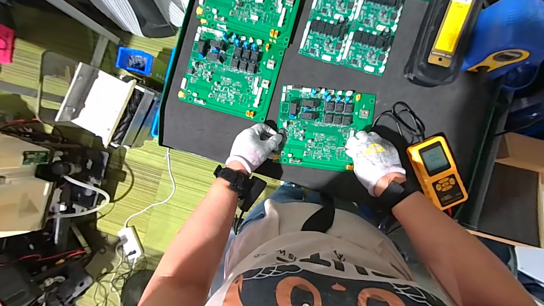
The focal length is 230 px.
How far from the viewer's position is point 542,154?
52.7cm

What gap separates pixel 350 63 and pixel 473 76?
24.8 cm

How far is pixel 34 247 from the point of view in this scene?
1144mm

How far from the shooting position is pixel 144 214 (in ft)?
4.67

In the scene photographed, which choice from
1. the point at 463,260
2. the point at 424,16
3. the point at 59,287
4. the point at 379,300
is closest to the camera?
the point at 379,300

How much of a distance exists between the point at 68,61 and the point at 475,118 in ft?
5.41

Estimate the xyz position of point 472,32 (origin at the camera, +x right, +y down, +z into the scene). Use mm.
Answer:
(393, -237, 450)

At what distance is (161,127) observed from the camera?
51.8cm

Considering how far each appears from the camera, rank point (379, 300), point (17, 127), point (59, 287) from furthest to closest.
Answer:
point (59, 287) > point (17, 127) > point (379, 300)

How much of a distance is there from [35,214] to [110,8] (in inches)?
41.71

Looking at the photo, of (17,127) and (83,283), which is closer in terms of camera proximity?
(17,127)

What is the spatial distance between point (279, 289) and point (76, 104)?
3.937 ft

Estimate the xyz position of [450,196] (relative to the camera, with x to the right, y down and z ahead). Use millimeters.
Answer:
(363, 88, 465)

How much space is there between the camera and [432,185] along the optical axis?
46.2 cm

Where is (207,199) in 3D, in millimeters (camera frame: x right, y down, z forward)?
(-107, 78, 381)

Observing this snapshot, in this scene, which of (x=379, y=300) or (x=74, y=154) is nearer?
(x=379, y=300)

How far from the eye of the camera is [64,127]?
1.28m

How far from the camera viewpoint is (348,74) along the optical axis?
500mm

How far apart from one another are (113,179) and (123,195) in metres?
0.12

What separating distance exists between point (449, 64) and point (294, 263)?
48.0 cm

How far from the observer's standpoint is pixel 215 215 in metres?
0.37

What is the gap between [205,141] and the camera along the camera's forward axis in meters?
0.52

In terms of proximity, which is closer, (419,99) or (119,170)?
(419,99)
